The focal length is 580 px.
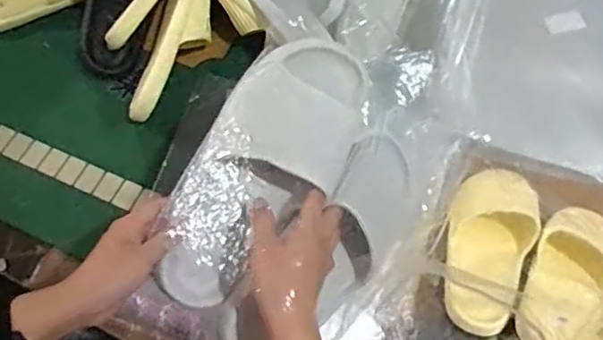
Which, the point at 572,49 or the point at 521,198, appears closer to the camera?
the point at 521,198

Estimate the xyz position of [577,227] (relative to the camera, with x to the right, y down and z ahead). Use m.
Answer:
(0.324, 0.068, 0.686)

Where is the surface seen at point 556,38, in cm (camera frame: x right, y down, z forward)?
(37.5, -19.4, 85.8)

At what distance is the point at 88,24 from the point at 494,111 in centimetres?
60.4

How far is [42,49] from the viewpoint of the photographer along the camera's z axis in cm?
88.0

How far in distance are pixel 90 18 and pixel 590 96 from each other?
0.735 meters

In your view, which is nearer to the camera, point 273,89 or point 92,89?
point 273,89

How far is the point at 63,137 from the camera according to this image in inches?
32.66

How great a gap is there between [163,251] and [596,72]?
0.666 m

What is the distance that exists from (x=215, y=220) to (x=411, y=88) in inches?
15.23

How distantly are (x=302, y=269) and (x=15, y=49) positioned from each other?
64.5 cm

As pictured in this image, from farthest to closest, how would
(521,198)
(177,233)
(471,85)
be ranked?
1. (471,85)
2. (521,198)
3. (177,233)

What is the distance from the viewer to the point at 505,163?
790 mm

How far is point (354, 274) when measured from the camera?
0.571 m

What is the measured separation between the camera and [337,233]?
1.734ft

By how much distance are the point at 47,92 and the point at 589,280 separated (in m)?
0.766

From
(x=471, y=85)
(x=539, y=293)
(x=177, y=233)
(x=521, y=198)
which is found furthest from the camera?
(x=471, y=85)

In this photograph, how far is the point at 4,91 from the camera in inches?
33.98

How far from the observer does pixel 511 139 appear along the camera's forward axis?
2.609ft

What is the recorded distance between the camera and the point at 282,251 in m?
0.485

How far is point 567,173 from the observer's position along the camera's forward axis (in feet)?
2.568

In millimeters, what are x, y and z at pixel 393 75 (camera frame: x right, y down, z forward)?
(122, -126, 779)

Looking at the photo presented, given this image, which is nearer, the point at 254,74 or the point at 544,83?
the point at 254,74
